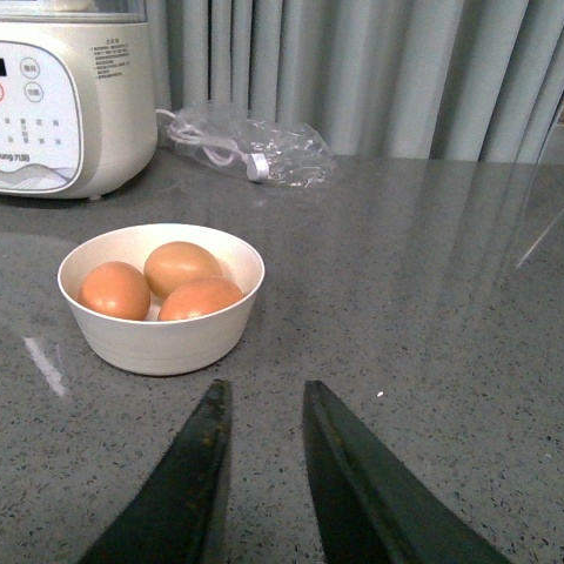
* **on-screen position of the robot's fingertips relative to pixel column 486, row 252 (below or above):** Below.
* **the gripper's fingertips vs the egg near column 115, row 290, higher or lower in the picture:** Lower.
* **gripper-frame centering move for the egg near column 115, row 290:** 0.07 meters to the left; 0.06 meters down.
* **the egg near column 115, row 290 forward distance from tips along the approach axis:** 0.15 meters.
